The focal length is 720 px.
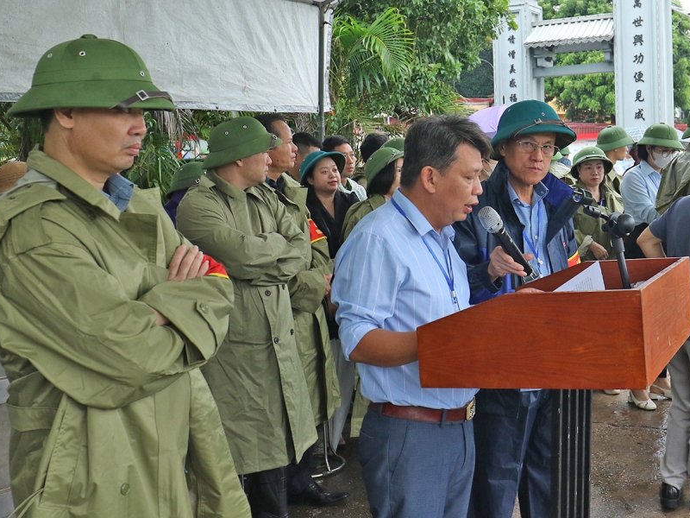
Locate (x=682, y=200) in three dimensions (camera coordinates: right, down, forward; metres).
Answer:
(1.80, -0.31, 3.79)

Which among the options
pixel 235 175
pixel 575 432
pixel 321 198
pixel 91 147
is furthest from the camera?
pixel 321 198

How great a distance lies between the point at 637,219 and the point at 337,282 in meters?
4.29

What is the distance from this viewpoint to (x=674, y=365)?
3.87 m

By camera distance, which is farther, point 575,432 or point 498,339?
point 575,432

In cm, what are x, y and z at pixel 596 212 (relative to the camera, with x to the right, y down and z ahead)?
(77, -14, 217)

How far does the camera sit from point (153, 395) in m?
2.06

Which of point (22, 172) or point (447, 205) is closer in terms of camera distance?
point (447, 205)

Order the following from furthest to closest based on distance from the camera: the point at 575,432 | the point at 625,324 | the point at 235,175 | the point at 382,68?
1. the point at 382,68
2. the point at 235,175
3. the point at 575,432
4. the point at 625,324

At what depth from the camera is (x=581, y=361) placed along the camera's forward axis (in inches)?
66.3

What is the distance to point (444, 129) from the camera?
2.27 meters

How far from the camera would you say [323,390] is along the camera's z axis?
4138 mm

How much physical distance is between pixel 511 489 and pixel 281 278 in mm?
1409

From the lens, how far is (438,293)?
7.37 ft

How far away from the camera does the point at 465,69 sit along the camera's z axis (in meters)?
11.6

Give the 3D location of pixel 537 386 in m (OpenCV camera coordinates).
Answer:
(0.47, 0.31, 1.73)

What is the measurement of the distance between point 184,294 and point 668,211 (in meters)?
2.94

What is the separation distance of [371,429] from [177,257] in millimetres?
808

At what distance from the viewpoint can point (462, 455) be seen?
91.6 inches

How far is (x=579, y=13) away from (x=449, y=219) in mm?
32047

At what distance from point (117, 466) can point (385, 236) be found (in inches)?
39.3

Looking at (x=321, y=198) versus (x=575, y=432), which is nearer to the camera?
(x=575, y=432)

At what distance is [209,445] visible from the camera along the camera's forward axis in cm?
225
